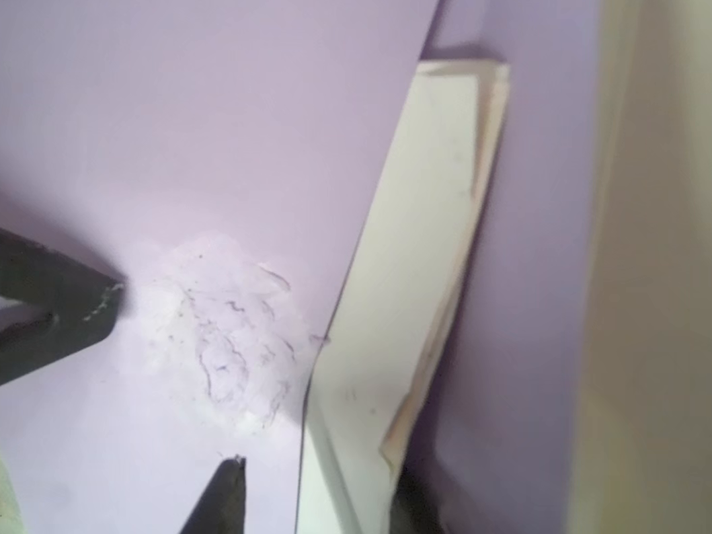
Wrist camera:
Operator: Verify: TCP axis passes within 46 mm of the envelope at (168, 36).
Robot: No.
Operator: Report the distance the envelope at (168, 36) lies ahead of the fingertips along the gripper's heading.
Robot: 0.043 m.
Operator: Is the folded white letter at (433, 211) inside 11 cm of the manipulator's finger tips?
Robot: Yes.
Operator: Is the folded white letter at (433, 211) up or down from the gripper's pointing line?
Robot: Up.
